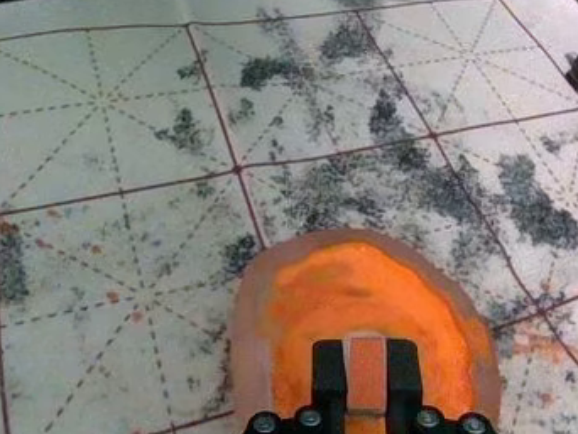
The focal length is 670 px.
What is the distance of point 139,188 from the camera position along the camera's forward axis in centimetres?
28.2

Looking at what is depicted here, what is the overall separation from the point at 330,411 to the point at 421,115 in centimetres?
21.0

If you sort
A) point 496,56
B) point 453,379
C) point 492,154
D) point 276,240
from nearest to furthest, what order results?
point 453,379 < point 276,240 < point 492,154 < point 496,56

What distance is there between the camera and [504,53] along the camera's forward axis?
0.362 m

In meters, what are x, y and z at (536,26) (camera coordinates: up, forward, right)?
(0.114, 0.381, 0.148)

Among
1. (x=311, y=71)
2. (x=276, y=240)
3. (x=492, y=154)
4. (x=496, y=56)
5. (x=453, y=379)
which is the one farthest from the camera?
(x=496, y=56)

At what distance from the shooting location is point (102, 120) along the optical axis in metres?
0.298

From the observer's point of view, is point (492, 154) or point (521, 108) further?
point (521, 108)

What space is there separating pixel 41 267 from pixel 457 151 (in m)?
0.189

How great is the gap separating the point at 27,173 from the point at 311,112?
0.421ft

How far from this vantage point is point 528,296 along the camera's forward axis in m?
0.270

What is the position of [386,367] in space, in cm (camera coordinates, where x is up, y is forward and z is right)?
(-3.4, 15.3, 2.2)

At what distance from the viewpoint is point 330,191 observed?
0.957ft

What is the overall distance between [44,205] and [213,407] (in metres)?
0.106

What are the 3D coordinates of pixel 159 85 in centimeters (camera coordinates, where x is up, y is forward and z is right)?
(6.3, 31.5, -6.1)

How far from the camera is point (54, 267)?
25.6 centimetres

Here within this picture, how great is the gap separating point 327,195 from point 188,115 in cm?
7.5

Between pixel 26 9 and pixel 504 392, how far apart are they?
0.934 feet

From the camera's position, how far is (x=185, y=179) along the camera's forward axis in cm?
28.7

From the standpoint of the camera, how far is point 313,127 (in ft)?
1.026

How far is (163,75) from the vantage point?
31.9 cm

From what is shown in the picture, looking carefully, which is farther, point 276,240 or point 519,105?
point 519,105
